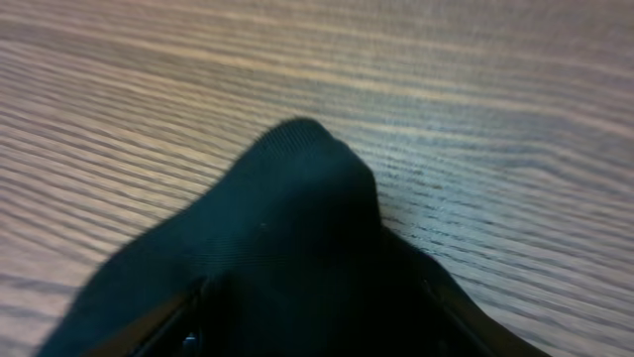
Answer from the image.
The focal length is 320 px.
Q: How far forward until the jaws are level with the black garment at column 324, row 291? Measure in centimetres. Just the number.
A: 0.8
